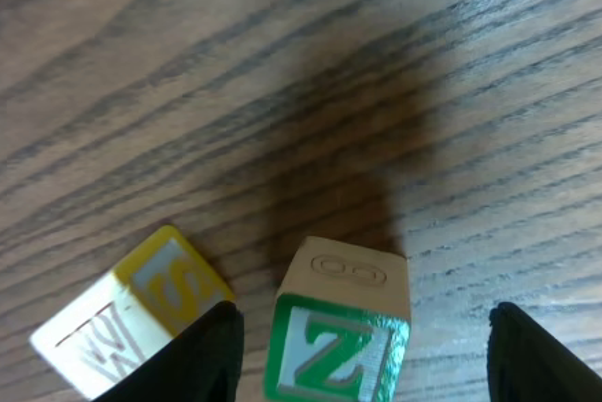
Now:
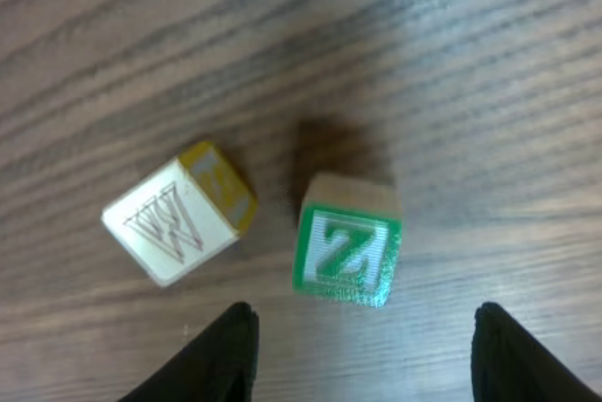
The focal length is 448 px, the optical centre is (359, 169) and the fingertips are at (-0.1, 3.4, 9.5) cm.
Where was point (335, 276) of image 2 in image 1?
[320, 387]
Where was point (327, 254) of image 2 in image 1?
[308, 357]
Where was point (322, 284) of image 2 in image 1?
[304, 395]
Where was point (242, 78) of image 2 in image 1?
[204, 149]
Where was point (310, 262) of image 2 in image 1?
[287, 369]
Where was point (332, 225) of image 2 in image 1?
[315, 323]
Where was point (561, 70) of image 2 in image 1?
out of view
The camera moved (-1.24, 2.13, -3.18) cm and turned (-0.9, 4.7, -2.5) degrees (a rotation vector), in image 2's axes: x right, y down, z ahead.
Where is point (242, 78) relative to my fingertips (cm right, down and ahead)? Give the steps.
Same point in image 1: (204, 149)
Lens distortion: small
With the camera's turn undone = (204, 149) rotated by (0.9, -4.7, 2.5) degrees = (163, 133)
Parallax in x = 163 - 242 = -79 px
Pixels from centre = 163 - 359 = -196 px
Depth = (focal length × move right - pixels from centre × move ahead) / parallax = (448 × (-1.24) - (-196) × (-3.18)) / (-79) = (-555.52 - 623.28) / (-79) = -1178.8 / (-79) = 14.9 cm
Right of the camera = (x - centre x) × depth / focal length = (242 - 359) × 14.9 / 448 = -3.9 cm
Down from the camera = (y - centre y) × depth / focal length = (78 - 169) × 14.9 / 448 = -3.0 cm
Offset = (right, down, depth) - fingertips = (-3.9, -3.0, 14.9) - (-0.1, 3.4, 9.5) = (-3.8, -6.4, 5.4) cm
Between the fingers? no
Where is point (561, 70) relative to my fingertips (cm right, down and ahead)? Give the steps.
Same point in image 1: out of view, so can't triangulate
Depth ≈ 14.8 cm
Right of the camera = (x - centre x) × depth / focal length = (561 - 359) × 14.8 / 448 = 6.7 cm
Down from the camera = (y - centre y) × depth / focal length = (70 - 169) × 14.8 / 448 = -3.3 cm
Offset = (right, down, depth) - fingertips = (6.7, -3.3, 14.8) - (-0.1, 3.4, 9.5) = (6.8, -6.7, 5.3) cm
Between the fingers? no
